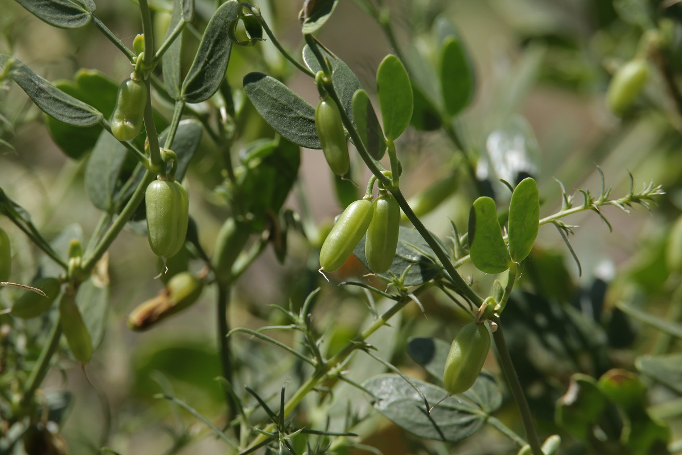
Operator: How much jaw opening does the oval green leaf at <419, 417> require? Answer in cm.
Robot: Approximately 1.7 centimetres
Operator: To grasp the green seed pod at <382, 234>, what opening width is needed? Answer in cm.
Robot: Approximately 0.8 centimetres
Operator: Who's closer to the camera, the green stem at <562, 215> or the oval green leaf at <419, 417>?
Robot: The green stem
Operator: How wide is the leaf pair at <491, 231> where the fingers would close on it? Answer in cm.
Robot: Approximately 2.1 centimetres
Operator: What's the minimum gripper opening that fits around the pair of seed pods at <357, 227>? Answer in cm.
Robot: Approximately 2.0 centimetres
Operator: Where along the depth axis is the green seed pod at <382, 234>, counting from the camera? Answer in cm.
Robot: Approximately 27.8 centimetres
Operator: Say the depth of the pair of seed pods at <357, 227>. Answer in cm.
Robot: Approximately 27.8 centimetres
